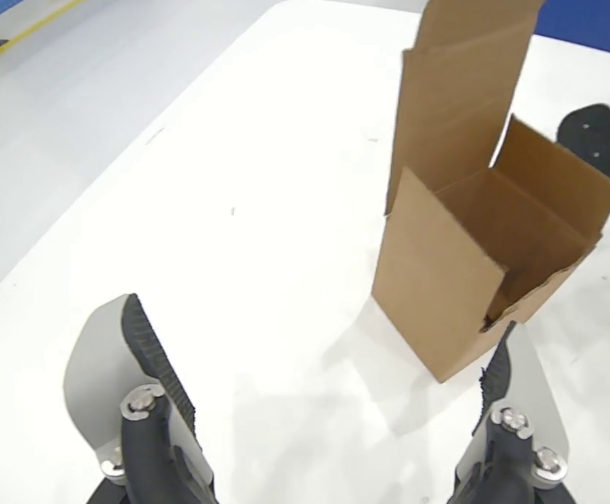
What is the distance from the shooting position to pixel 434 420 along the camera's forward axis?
19.9 centimetres

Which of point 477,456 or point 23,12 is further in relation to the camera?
point 23,12

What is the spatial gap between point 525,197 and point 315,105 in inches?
10.55

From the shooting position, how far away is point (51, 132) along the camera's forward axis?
1.64 meters

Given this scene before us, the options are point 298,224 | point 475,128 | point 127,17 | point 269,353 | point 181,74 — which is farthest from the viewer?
point 127,17

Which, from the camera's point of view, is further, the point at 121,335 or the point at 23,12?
the point at 23,12

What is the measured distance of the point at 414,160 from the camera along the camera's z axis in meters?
0.19

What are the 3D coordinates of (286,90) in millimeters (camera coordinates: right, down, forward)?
(-21, -182, 431)

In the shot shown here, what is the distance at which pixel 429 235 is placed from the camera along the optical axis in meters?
0.17

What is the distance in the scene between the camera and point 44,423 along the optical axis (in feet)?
0.70

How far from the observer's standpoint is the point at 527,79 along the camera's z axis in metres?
0.42

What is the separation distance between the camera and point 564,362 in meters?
0.21

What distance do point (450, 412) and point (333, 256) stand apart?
14.2cm

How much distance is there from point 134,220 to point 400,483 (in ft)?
0.97

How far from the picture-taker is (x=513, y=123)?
7.96 inches

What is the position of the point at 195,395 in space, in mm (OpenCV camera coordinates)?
(-72, 93, 220)

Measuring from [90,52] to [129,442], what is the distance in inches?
101.18

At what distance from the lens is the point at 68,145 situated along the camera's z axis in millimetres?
1575

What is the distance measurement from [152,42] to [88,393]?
246.6 centimetres

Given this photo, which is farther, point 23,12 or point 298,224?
point 23,12

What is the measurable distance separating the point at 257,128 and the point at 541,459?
0.38 meters

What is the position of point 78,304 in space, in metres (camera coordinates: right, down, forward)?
(-0.173, 0.039, 0.270)

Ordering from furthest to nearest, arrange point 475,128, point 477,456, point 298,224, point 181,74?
point 181,74 → point 298,224 → point 475,128 → point 477,456
